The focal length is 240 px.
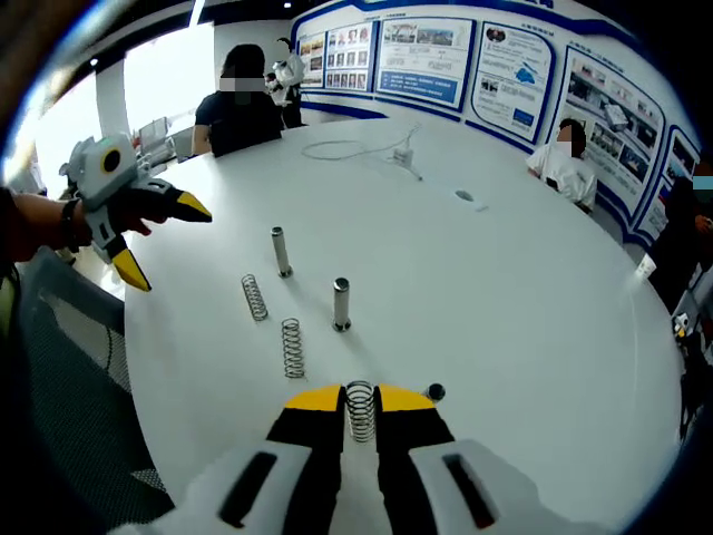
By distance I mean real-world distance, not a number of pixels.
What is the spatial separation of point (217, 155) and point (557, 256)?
0.88m

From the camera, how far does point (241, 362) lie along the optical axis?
174 mm

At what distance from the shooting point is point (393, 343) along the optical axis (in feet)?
0.66

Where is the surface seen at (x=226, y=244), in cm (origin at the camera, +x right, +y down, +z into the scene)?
(-17.8, -4.0, 27.4)

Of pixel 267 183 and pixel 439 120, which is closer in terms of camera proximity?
pixel 267 183

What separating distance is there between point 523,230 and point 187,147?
7.685 feet

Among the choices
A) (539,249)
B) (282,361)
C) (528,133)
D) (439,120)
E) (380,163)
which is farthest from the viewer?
(439,120)

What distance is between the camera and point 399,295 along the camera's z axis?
23.7cm

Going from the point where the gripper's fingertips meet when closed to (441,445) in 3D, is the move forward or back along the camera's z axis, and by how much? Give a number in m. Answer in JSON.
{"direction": "back", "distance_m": 0.073}

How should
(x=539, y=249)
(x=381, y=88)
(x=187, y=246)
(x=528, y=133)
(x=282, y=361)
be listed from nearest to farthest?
1. (x=282, y=361)
2. (x=187, y=246)
3. (x=539, y=249)
4. (x=528, y=133)
5. (x=381, y=88)

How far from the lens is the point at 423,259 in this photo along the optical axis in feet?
0.91

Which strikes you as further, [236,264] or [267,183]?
[267,183]

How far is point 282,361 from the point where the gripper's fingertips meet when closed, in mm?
89

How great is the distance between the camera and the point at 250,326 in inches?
7.86

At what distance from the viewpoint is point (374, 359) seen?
189 mm

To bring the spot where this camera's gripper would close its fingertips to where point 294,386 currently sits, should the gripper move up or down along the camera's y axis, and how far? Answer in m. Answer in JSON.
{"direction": "down", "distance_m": 0.027}

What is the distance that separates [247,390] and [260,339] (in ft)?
0.16

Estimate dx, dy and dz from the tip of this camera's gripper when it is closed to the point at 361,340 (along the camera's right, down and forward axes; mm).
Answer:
(-3, -4, 75)

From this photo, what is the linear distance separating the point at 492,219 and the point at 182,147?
2.36 m

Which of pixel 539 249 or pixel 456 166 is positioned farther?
pixel 456 166

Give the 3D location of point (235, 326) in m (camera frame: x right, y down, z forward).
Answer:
(-0.119, 0.049, 0.197)

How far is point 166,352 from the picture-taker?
16.4 centimetres

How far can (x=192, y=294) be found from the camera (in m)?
0.21

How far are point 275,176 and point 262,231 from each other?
0.19 m

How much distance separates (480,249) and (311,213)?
250 millimetres

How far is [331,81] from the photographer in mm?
2685

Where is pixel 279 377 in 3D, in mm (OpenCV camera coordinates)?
(-67, 84, 170)
